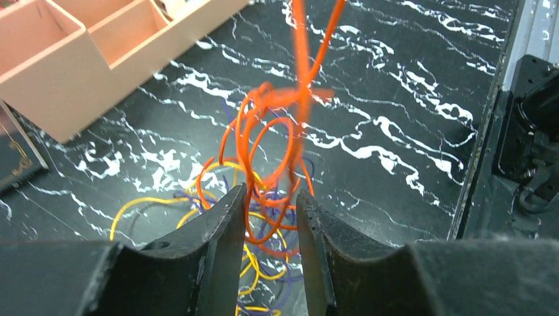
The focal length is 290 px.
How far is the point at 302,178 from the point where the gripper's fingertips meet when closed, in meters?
0.141

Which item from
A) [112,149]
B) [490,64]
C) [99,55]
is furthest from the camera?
[490,64]

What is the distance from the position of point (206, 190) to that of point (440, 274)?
25.7cm

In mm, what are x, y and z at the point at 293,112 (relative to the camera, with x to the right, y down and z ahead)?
(22, -53, 319)

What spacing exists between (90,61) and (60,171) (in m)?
0.109

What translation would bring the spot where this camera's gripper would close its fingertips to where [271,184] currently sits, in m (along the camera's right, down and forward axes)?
(-0.001, 0.005, 0.132)

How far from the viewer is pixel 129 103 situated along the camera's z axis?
30.9cm

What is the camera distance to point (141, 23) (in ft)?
1.003

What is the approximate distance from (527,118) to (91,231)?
1.554 ft

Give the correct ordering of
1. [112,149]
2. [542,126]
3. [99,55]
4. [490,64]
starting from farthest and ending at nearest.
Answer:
[490,64] → [542,126] → [112,149] → [99,55]

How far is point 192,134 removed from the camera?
299 mm

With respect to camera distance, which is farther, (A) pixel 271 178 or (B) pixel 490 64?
(B) pixel 490 64

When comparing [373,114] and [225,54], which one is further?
[225,54]

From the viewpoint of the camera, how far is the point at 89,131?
292mm

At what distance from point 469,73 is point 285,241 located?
0.324 metres

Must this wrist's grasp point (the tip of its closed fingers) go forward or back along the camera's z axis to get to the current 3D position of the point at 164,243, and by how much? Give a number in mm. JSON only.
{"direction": "back", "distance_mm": 73}

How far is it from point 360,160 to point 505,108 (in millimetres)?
209

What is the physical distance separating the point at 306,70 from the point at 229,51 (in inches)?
3.88

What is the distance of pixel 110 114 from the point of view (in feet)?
0.989

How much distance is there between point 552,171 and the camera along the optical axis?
302 mm

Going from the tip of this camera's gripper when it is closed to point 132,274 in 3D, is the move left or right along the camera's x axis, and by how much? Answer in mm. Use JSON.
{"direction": "left", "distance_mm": 16}

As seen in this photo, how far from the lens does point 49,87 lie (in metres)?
0.239

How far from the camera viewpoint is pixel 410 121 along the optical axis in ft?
1.068

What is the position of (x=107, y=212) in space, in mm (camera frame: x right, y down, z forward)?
(-153, 47, 259)

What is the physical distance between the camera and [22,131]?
0.278 meters

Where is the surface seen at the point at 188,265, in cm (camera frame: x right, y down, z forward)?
(-1.5, 1.9, 5.1)
